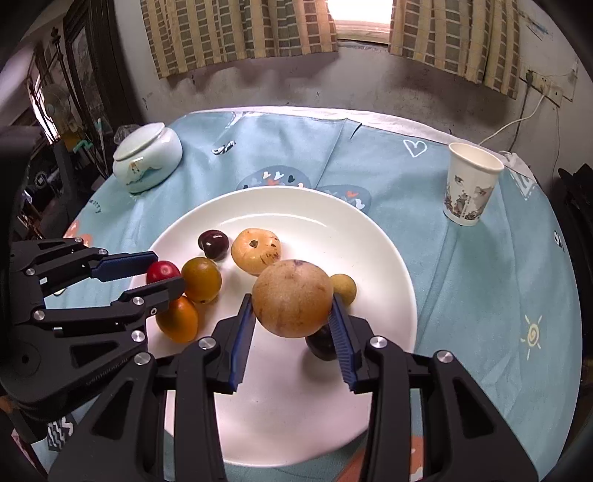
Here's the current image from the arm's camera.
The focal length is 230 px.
Query: With respect to the camera, is the large tan round fruit at <292, 298> moved farther or closer when it's brought to the dark fruit at <321, 346>?
(A) farther
(B) closer
Result: A
Query: So the gripper opens to 4 inches. Is the large tan round fruit at <292, 298> narrow enough for it?
(A) Yes
(B) No
Result: A
